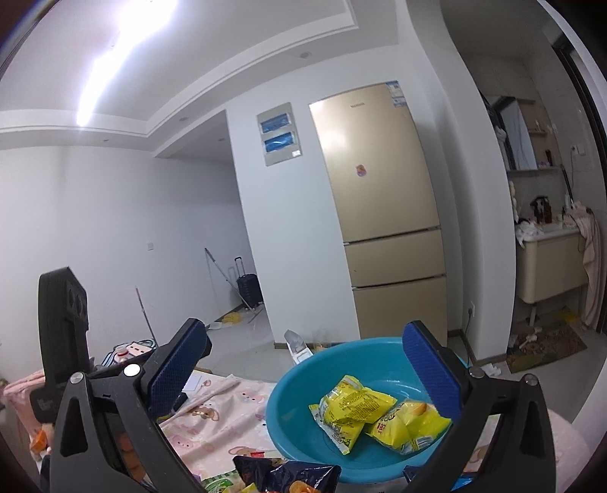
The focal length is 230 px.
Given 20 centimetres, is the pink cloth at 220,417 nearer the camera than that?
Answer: no
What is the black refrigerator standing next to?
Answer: The refrigerator is gold, not black; it's beside a white wall.
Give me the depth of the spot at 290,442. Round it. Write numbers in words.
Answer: twenty-four centimetres
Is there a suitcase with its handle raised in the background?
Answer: Yes, there is.
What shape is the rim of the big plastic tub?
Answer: The tub's rim is round.
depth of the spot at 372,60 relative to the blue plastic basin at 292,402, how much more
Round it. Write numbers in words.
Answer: ninety-seven centimetres
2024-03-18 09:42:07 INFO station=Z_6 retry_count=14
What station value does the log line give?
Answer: The log line gives the station as Z_6.
